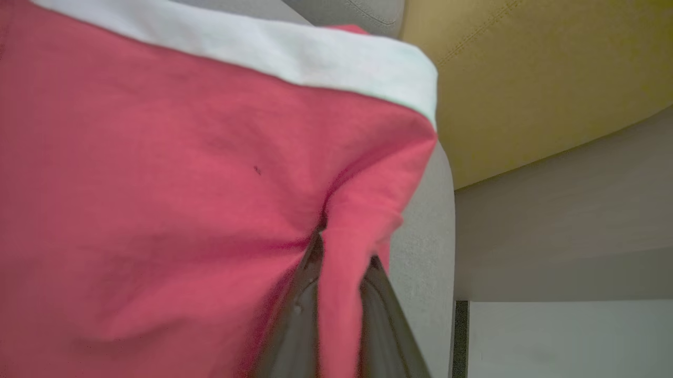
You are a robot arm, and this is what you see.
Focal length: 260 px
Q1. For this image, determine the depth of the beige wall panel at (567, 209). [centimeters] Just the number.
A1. 43.0

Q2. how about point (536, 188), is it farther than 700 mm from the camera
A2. no

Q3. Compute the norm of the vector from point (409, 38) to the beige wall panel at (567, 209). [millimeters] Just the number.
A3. 398

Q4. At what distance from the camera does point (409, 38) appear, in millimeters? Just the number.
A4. 435

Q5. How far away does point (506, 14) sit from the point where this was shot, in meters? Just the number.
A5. 0.304

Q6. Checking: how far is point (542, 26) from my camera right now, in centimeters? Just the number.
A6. 29.2

